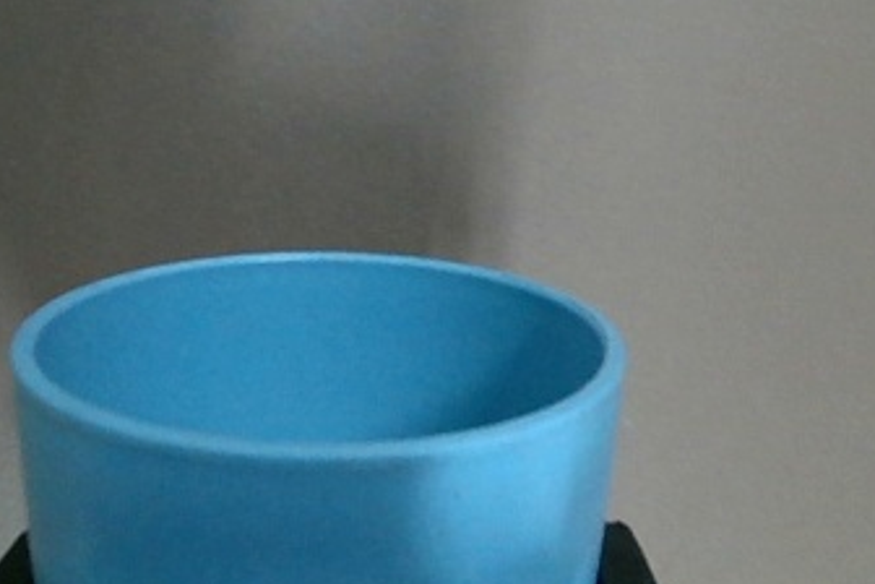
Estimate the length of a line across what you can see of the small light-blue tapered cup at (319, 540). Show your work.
Real span: about 7.4 cm
Edges: (29, 540), (600, 540)
Span in the image = 600 - 29 = 571 px
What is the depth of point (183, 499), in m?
0.112
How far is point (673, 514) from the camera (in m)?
0.226
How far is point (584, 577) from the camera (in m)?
0.136
